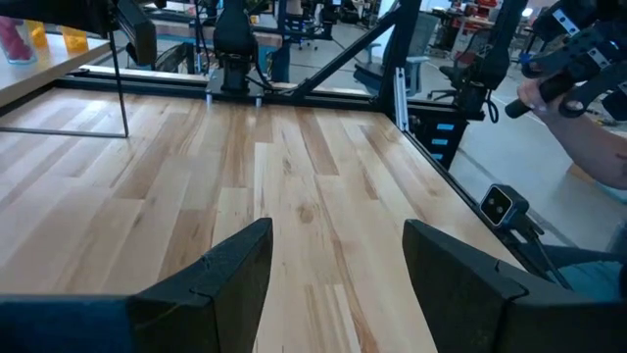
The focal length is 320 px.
**Question:** For alignment with the yellow bottle @ (76, 47), would you move the gripper left or right?
**Answer:** left

**Question:** From the tips of the fingers, how far forward along the approach axis is the yellow bottle @ (76, 47) in cm?
**Answer:** 30.4 centimetres

